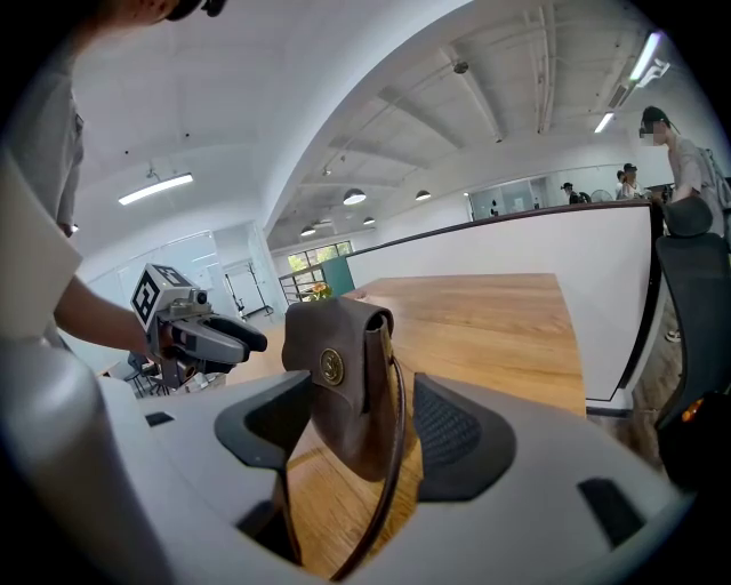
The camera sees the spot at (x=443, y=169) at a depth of 503 cm.
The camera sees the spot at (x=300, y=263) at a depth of 564 cm.
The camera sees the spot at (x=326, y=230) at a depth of 597 cm.
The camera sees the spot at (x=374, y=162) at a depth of 437 cm.
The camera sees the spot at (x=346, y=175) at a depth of 473 cm.
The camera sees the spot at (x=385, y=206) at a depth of 683 cm.
